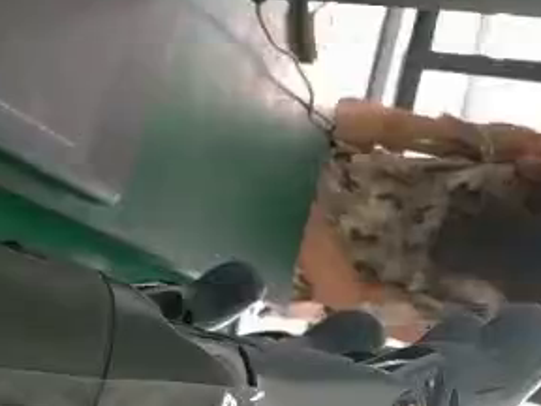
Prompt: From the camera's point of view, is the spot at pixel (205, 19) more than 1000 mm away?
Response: No

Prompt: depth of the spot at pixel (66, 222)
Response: About 526 mm

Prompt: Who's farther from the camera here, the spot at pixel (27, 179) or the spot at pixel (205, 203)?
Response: The spot at pixel (205, 203)

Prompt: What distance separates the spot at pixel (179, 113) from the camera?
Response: About 618 mm

